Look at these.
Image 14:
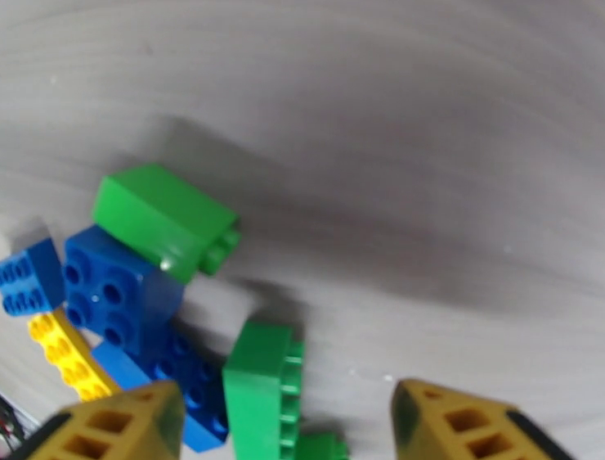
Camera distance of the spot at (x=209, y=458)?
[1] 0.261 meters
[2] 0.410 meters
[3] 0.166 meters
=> [3]
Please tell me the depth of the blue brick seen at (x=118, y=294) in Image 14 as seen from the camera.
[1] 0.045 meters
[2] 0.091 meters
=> [2]
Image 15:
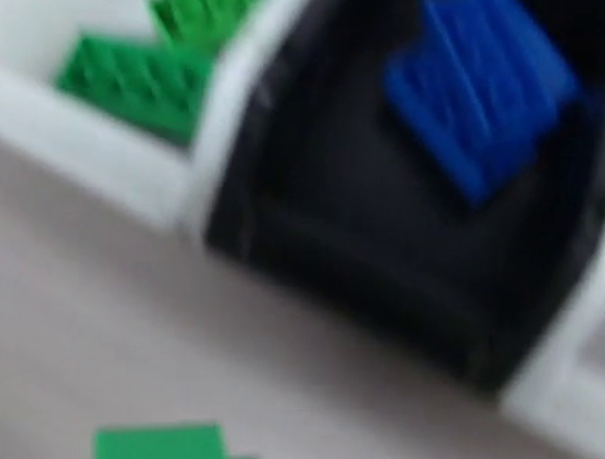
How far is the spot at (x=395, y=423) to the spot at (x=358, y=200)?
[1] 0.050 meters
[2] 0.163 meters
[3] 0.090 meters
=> [3]
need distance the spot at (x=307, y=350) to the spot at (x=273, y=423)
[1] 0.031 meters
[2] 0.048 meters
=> [1]
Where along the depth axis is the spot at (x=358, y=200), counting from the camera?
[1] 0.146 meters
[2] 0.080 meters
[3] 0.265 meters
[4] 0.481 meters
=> [3]
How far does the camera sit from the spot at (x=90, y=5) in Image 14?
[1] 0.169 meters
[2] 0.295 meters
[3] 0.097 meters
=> [3]
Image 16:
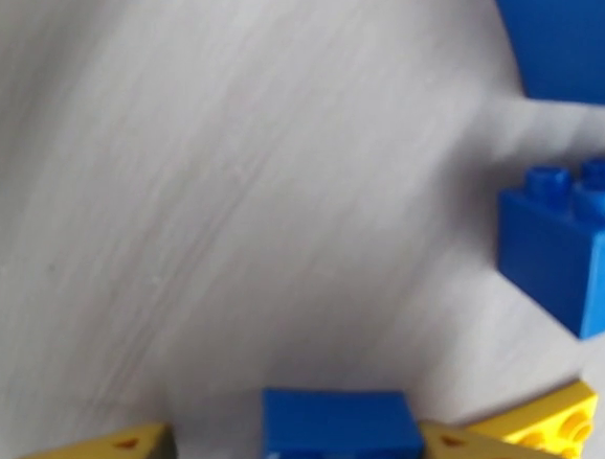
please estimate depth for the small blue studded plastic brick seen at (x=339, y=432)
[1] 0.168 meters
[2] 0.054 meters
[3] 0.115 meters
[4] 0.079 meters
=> [4]
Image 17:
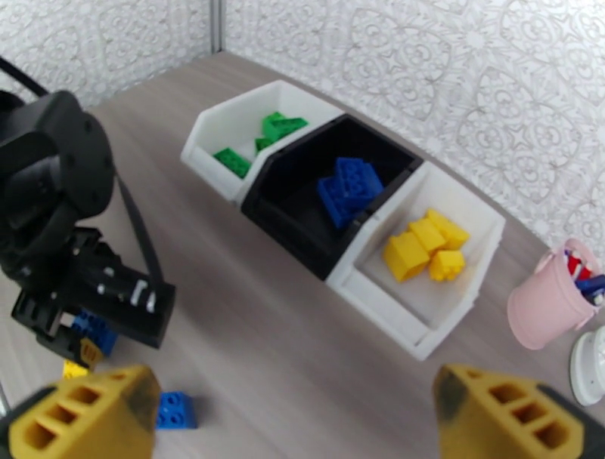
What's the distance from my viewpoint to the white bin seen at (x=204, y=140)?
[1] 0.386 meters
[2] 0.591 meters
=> [1]
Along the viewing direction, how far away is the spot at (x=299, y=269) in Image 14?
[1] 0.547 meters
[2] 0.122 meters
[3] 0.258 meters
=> [2]
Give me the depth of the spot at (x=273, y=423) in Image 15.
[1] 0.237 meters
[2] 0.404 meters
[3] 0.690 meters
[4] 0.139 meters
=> [1]
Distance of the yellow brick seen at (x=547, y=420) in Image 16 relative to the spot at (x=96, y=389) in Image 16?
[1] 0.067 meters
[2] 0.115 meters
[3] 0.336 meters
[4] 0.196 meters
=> [2]
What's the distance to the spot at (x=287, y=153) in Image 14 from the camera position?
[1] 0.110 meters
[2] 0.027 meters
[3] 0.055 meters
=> [1]
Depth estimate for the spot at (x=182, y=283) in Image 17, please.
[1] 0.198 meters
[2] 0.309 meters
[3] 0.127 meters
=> [2]
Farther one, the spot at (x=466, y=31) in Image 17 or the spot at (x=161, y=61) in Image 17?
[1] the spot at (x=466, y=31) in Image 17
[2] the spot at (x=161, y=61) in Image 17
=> [2]
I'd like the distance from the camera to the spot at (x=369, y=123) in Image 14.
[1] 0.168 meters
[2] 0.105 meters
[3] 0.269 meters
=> [2]
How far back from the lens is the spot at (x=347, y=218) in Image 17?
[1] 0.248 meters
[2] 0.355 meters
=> [2]
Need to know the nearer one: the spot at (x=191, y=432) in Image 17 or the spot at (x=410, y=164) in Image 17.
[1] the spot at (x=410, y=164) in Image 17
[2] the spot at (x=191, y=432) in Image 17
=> [2]
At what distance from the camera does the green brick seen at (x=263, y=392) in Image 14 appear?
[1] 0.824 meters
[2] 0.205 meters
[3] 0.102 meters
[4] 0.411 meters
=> [3]
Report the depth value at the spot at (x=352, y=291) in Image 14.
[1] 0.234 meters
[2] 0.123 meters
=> [2]
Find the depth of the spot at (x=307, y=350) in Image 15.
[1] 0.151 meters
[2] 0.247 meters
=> [2]
